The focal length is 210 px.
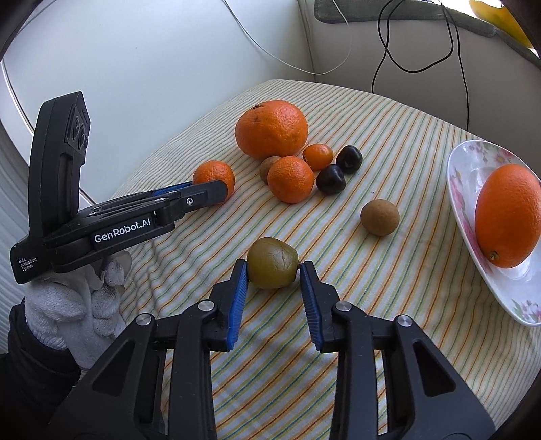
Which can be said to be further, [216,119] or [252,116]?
[216,119]

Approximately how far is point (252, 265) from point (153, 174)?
0.234m

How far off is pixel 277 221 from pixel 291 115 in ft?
0.327

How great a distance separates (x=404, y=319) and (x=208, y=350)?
0.076m

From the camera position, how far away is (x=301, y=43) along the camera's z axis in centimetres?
40.1

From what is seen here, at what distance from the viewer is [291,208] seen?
0.166 metres

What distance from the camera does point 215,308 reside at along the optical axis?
2.95 inches

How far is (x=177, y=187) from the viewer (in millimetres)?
175

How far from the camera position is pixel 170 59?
0.812 feet

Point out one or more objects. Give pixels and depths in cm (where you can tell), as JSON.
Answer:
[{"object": "greenish-brown fruit", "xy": [272, 267], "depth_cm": 11.1}, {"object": "flowered plate", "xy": [463, 176]}, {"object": "big orange", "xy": [271, 129], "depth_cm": 17.4}]

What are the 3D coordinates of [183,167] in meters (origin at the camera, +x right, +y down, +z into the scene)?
(-0.115, -0.060, 0.249)

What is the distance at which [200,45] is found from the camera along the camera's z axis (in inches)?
10.43

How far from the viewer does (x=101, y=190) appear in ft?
0.889

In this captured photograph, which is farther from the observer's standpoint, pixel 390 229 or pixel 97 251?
pixel 390 229

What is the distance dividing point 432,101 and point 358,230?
0.415 metres

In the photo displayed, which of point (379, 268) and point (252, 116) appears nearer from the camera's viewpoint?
point (379, 268)

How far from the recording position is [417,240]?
123 mm

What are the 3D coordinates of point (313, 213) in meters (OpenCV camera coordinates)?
(0.032, -0.001, 0.158)
